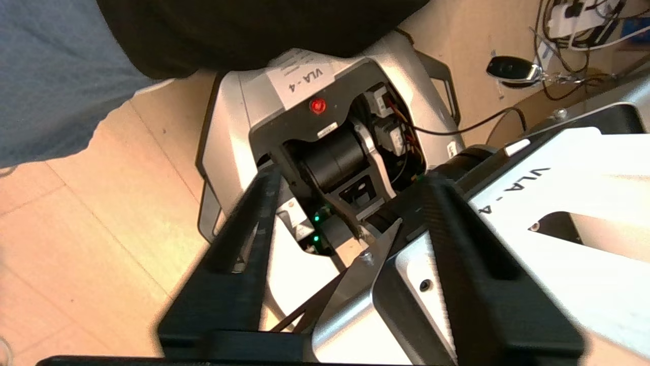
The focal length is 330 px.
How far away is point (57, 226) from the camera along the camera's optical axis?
2.135ft

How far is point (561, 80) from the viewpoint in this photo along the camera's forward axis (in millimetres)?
1022

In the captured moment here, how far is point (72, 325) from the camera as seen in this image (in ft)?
2.37

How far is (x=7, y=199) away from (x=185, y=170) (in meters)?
0.32

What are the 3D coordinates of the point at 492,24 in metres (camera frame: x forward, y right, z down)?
(0.957, 0.491, -0.481)

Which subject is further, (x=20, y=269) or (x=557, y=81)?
(x=557, y=81)

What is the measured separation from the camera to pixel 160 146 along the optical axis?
26.40 inches

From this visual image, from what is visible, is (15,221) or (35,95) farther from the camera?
(15,221)

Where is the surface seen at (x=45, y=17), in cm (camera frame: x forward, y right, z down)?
(16.5, -14.1, -8.7)

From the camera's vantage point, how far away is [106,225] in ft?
2.24

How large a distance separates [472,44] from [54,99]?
102.2 centimetres

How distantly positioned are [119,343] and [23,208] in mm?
369

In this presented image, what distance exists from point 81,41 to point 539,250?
10.64 inches

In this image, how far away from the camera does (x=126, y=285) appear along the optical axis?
737 millimetres

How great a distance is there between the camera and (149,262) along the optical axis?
0.74 meters

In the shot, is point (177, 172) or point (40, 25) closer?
point (40, 25)

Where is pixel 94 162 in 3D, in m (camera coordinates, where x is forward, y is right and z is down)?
(0.636, -0.450, -0.050)

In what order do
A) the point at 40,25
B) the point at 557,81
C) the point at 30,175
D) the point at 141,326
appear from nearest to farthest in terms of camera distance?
the point at 40,25
the point at 30,175
the point at 141,326
the point at 557,81

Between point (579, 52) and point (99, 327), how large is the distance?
1.50 metres

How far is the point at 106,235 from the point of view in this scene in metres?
0.69

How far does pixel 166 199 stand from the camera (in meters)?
0.71

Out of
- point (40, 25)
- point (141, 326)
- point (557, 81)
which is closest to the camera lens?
point (40, 25)

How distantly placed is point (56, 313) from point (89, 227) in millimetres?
214
